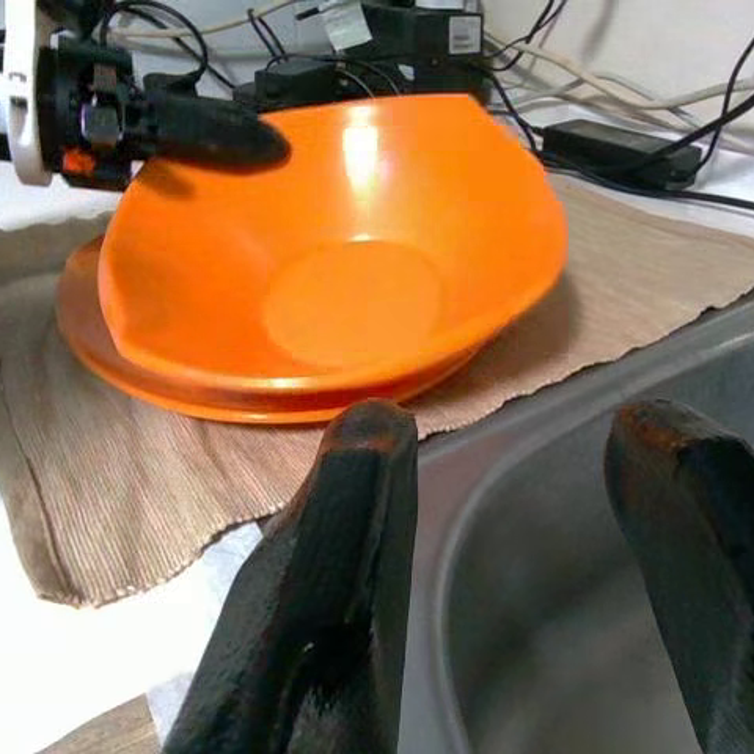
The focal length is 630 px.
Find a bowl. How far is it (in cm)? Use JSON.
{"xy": [343, 237], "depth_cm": 34.9}
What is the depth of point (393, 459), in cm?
7.7
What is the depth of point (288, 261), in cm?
33.6
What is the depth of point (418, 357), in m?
0.225
